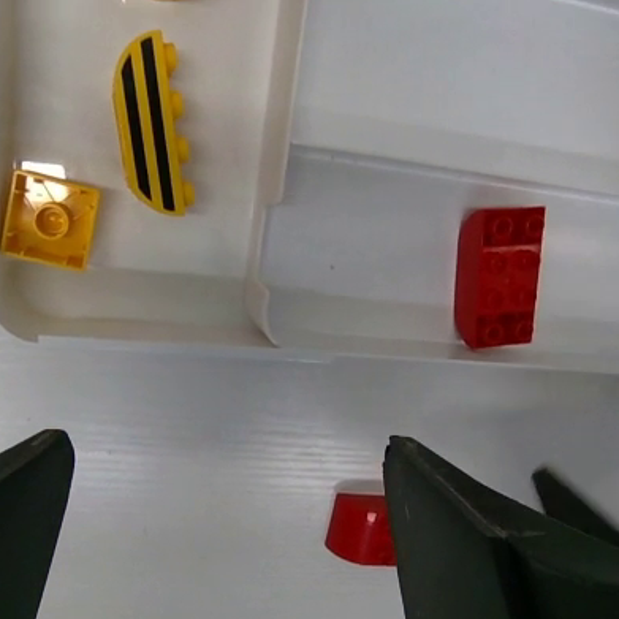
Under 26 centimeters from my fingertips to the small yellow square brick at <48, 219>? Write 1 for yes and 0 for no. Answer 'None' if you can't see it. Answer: 1
